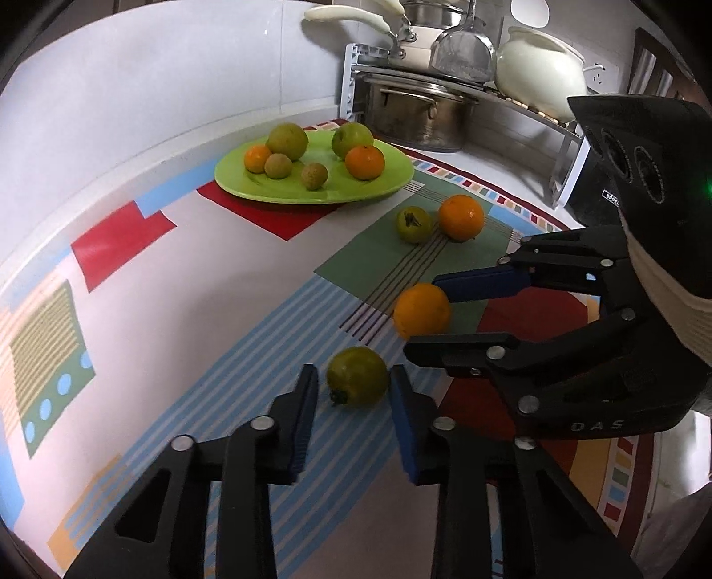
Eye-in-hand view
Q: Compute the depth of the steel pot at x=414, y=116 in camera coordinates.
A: 34.1 centimeters.
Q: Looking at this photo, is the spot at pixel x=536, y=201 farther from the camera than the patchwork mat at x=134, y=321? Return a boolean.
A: True
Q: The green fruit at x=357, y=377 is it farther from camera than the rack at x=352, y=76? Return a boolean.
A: False
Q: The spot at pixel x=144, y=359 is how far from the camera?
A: 12.7 centimeters.
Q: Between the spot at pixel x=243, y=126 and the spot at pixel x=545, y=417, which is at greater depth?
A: The spot at pixel x=243, y=126.
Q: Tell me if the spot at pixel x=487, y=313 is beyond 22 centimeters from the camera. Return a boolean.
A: False
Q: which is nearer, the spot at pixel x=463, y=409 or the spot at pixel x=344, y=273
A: The spot at pixel x=463, y=409.
